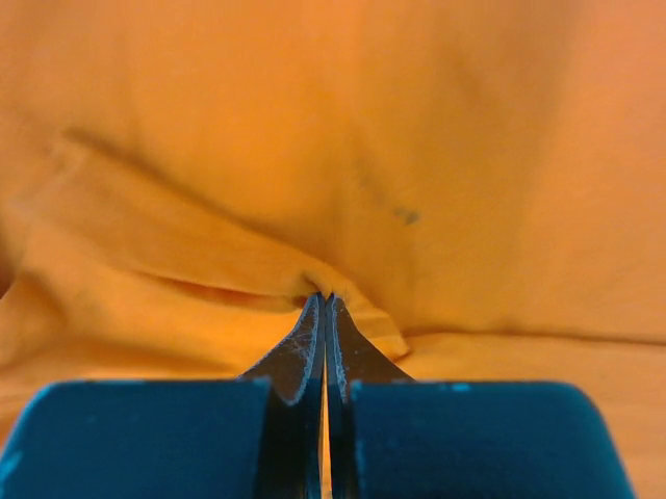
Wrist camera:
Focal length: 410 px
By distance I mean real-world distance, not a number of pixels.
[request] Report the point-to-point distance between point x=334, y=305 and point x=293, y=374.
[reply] It comes to 0.054 metres.
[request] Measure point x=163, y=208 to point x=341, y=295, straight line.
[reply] Straight line: 0.086 metres.
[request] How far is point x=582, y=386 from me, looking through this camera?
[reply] Estimated at 0.207 metres.
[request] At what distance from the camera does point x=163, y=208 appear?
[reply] Around 0.173 metres.
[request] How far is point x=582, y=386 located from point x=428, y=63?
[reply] It comes to 0.176 metres.
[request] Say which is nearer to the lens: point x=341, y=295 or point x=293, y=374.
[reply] Point x=293, y=374, by the look of it.
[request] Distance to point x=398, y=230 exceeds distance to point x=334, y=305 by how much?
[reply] 0.048 metres, approximately.
